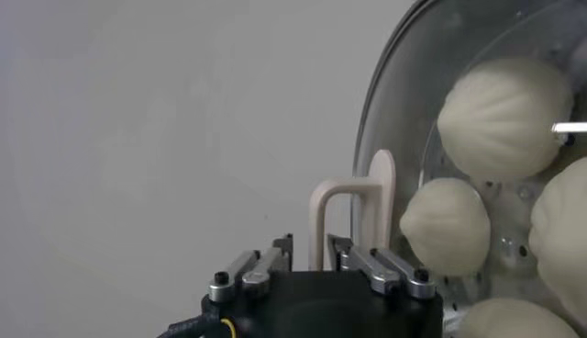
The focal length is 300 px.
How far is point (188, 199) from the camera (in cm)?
53.3
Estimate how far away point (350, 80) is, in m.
0.52
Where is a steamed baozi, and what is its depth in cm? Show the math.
Location: (445, 219)
Edges: (424, 186), (474, 271)
Size in pixels = sqrt((474 - 424)**2 + (271 - 186)**2) = 99 px
Physical size ~ 7.4 cm
Depth = focal length * physical size / size in pixels = 300 * 7.4 / 99 = 22.4 cm
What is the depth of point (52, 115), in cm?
51.1
